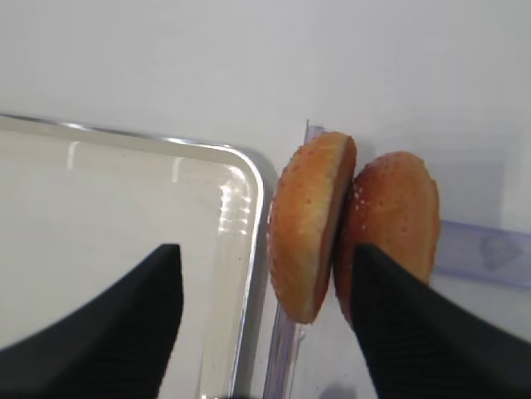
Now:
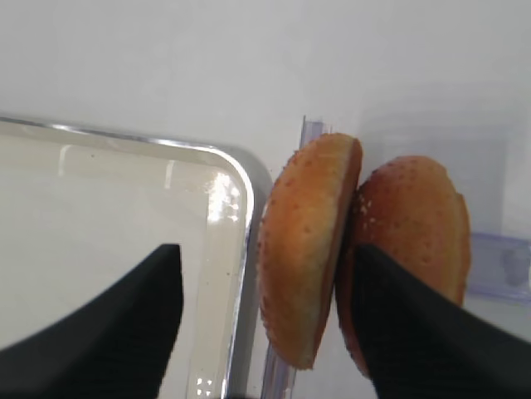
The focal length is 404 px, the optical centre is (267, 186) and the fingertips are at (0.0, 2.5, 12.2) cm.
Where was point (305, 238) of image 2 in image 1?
[307, 209]
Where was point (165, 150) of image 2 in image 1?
[179, 148]
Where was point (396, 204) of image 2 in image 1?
[381, 188]
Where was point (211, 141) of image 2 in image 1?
[224, 141]
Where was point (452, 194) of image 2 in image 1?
[427, 180]
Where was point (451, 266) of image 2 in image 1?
[424, 234]
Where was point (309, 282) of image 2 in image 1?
[310, 243]
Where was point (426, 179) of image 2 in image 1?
[406, 168]
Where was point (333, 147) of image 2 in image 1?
[330, 141]
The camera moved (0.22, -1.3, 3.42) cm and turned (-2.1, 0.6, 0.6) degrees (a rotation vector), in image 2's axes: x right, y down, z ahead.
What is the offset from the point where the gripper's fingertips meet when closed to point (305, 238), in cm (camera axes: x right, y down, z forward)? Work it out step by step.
Match in image 1: (307, 209)
Lens distortion: small
With the camera's turn undone = (307, 209) rotated by (2.1, -0.6, -0.6) degrees = (303, 194)
Parallax in y = 194 - 238 = -44 px
Pixels from centre = 194 - 186 = 8 px
Depth = (focal length · move down - pixels from centre · move ahead) / parallax = (404 · (-1.3) - 8 · 3.42) / (-44) = (-525.2 - 27.36) / (-44) = -552.56 / (-44) = 12.6 cm
Right of the camera = (x - centre x) · depth / focal length = (305 - 267) · 12.6 / 404 = 1.2 cm
Down from the camera = (y - centre y) · depth / focal length = (238 - 186) · 12.6 / 404 = 1.6 cm
From the fingertips = (right, down, depth) - fingertips = (1.2, 1.6, 12.6) - (0.0, 2.5, 12.2) = (1.2, -0.9, 0.4) cm
Between the fingers? maybe
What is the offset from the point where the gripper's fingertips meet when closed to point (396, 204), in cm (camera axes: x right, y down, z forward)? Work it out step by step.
Match in image 1: (381, 188)
Lens distortion: small
With the camera's turn undone = (381, 188) rotated by (2.1, -0.6, -0.6) degrees = (376, 172)
Parallax in y = 172 - 204 = -32 px
Pixels from centre = 172 - 186 = -14 px
Depth = (focal length · move down - pixels from centre · move ahead) / parallax = (404 · (-1.3) - (-14) · 3.42) / (-32) = (-525.2 - (-47.88)) / (-32) = -477.32 / (-32) = 14.9 cm
Right of the camera = (x - centre x) · depth / focal length = (396 - 267) · 14.9 / 404 = 4.8 cm
Down from the camera = (y - centre y) · depth / focal length = (204 - 186) · 14.9 / 404 = 0.7 cm
From the fingertips = (right, down, depth) - fingertips = (4.8, 0.7, 14.9) - (0.0, 2.5, 12.2) = (4.8, -1.8, 2.7) cm
Between the fingers? no
